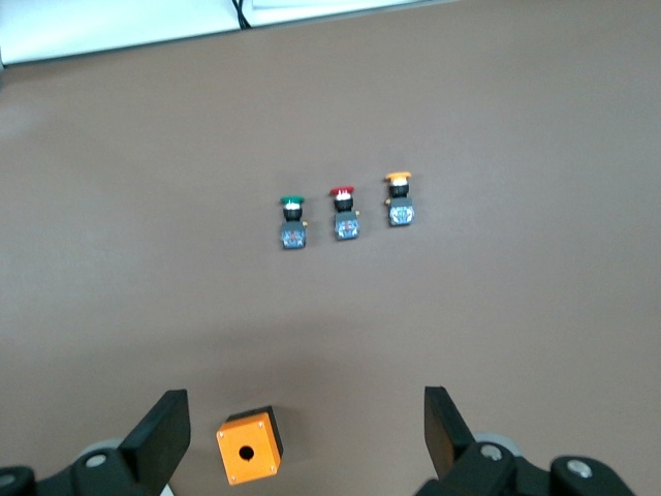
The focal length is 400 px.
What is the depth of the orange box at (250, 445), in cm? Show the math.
Real size ≈ 8.2 cm
Edges: (221, 453), (278, 438)
Size in pixels = sqrt((278 - 221)^2 + (453 - 438)^2) = 59 px
Distance from the camera = focal length * real size / size in pixels = 400 * 8.2 / 59 = 55.6 cm
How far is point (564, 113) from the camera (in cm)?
61.6
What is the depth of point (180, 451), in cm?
14.1
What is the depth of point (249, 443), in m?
0.564
